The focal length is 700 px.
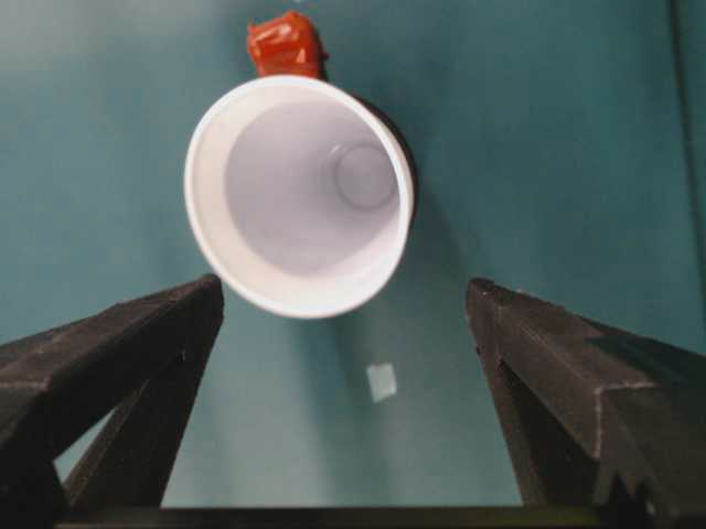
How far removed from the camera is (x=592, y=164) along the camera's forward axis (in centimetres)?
30.7

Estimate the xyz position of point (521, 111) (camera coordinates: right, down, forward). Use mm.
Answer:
(68, -82, 303)

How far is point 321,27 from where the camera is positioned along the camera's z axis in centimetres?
29.9

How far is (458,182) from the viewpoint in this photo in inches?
12.27

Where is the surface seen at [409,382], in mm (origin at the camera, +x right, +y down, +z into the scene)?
(21, 42, 333)

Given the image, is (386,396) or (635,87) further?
(386,396)

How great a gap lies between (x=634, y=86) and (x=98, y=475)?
28.4 centimetres

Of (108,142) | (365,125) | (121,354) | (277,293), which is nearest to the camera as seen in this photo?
(121,354)

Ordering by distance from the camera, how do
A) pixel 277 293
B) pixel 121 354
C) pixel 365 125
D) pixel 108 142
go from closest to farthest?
pixel 121 354
pixel 277 293
pixel 365 125
pixel 108 142

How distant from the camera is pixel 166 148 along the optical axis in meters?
0.314

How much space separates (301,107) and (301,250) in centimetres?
5.4

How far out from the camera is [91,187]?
0.320m

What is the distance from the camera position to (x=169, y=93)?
308 mm

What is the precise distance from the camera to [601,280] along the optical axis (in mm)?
319

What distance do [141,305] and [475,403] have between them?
0.847 ft

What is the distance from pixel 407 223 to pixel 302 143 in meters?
0.074

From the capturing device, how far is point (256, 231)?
0.252 meters

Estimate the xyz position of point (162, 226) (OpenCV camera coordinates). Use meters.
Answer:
(-0.095, -0.033, 0.322)

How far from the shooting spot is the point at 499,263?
32.0 cm

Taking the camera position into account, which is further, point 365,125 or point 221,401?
point 221,401

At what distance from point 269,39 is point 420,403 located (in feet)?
0.596

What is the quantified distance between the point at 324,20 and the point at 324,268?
118 mm
